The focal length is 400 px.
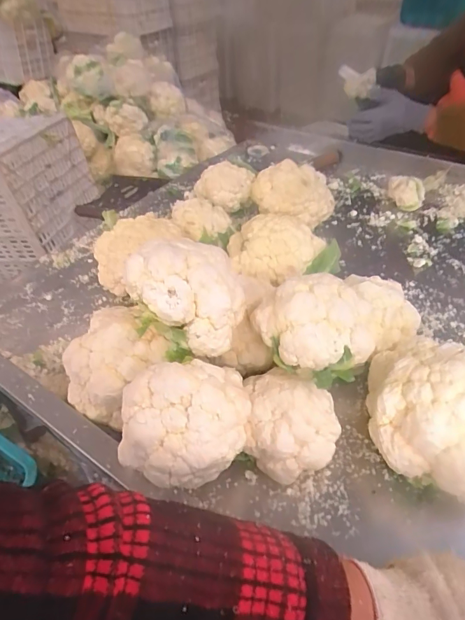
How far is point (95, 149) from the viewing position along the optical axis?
4.904 feet

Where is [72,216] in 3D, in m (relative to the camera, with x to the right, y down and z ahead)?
(-0.480, -0.280, 1.197)

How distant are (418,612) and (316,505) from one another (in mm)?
166

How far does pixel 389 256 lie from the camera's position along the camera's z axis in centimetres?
84.4

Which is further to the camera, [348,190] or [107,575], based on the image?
[348,190]

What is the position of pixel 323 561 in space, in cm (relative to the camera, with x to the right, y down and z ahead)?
(7.2, 20.0, 31.8)

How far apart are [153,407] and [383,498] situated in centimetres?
30.3

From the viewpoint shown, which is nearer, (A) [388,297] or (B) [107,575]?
(B) [107,575]

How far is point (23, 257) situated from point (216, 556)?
103.0 cm

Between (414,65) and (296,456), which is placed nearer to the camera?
(296,456)

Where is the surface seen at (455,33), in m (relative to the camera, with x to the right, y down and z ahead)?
(0.586, -0.728, 1.051)

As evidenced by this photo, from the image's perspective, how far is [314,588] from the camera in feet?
0.997

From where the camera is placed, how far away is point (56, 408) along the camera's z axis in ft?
1.678

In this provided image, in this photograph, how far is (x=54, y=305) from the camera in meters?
0.754

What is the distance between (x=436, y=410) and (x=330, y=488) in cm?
16.2

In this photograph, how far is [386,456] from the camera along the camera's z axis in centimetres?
46.4

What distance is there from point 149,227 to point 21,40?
2104 millimetres

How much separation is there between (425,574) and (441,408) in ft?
0.522

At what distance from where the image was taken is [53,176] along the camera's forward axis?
45.02 inches

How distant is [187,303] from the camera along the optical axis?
0.448 meters

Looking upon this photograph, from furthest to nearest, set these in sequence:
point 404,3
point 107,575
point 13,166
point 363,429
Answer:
point 404,3, point 13,166, point 363,429, point 107,575

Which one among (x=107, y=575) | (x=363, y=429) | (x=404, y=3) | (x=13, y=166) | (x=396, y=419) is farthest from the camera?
(x=404, y=3)

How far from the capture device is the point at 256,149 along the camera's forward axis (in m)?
1.207
